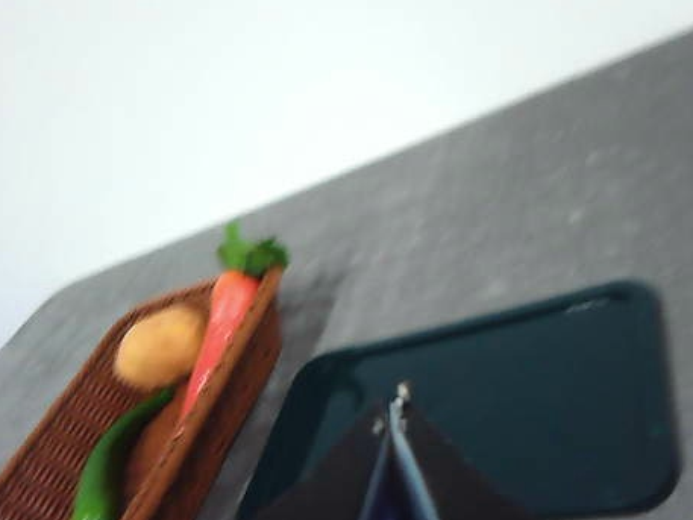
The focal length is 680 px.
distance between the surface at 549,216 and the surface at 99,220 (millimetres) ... 674
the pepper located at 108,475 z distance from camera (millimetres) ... 499
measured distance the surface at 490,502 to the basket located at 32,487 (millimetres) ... 526
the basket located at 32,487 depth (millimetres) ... 527
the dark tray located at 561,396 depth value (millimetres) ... 370
